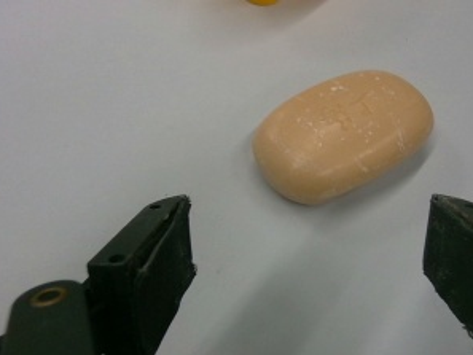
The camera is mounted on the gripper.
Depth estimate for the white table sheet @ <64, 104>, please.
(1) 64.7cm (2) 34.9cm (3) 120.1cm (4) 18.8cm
(4) 18.8cm
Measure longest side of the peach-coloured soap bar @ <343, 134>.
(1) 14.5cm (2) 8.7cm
(2) 8.7cm
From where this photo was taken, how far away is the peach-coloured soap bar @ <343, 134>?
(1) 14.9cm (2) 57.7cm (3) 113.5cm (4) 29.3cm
(1) 14.9cm
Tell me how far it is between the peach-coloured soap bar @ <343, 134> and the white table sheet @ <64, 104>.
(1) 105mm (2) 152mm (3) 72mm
(2) 152mm
